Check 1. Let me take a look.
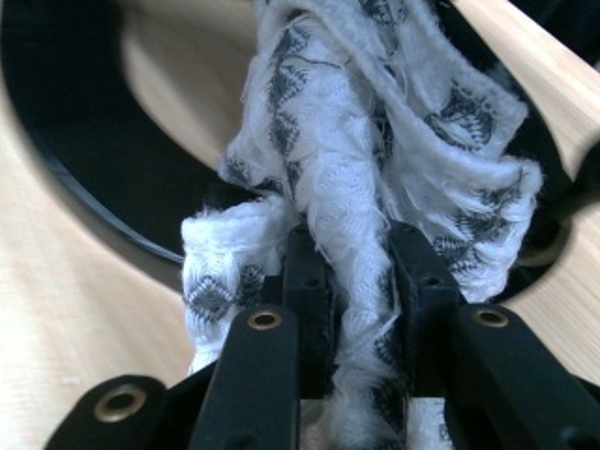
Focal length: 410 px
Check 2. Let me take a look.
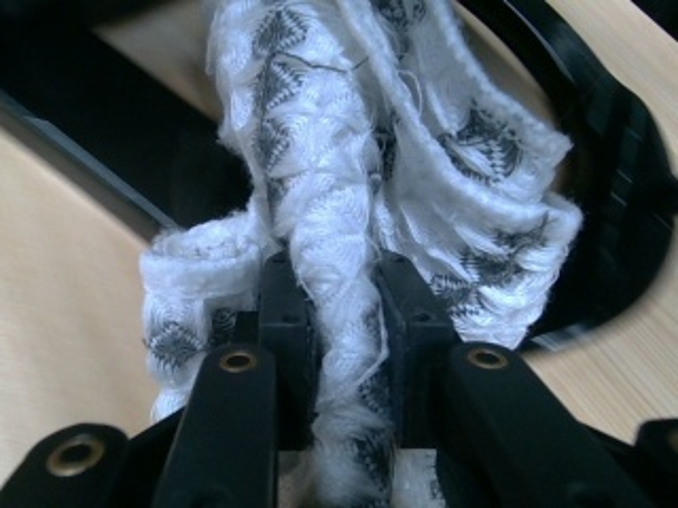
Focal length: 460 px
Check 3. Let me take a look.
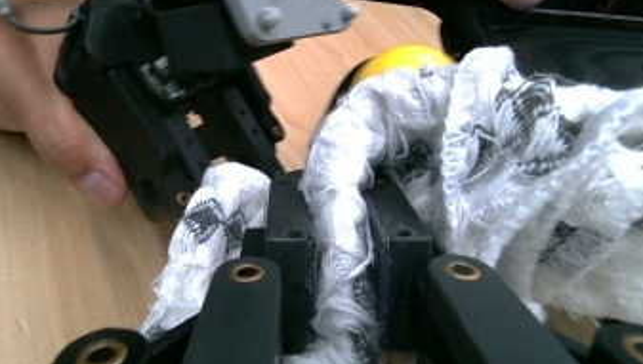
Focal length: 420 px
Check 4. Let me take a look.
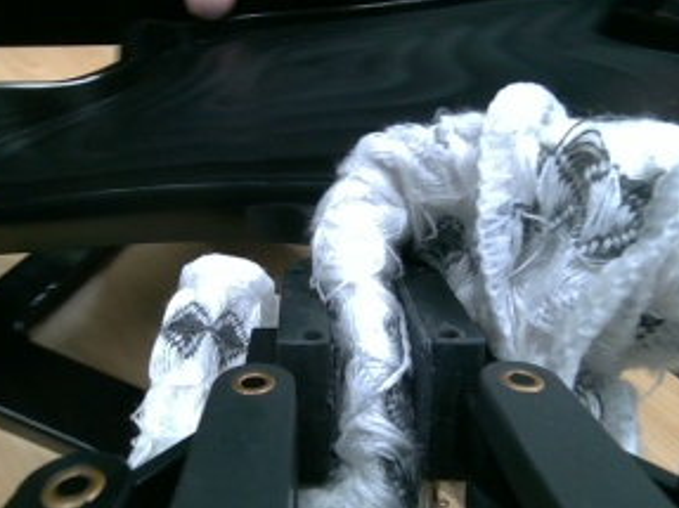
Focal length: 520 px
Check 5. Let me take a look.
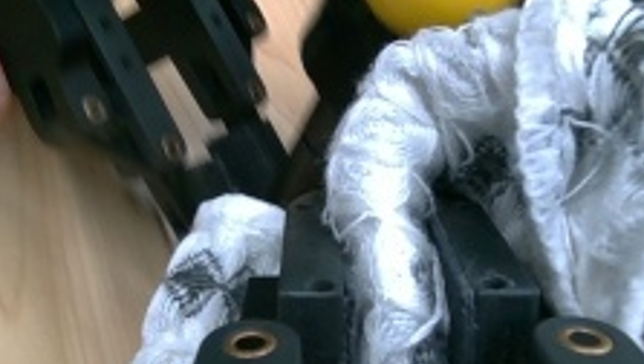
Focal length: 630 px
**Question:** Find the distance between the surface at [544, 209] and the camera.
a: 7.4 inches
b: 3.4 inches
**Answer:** b

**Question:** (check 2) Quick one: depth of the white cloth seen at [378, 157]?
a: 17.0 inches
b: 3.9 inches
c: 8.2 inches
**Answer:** b

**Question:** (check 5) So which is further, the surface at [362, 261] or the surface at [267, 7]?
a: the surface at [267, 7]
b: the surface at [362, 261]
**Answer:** a

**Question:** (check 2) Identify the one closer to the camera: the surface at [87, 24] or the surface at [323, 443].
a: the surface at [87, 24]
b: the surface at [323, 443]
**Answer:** b

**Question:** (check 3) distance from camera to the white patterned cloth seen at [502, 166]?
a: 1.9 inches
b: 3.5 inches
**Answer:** b

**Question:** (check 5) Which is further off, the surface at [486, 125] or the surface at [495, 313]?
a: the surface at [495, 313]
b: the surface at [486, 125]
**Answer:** b

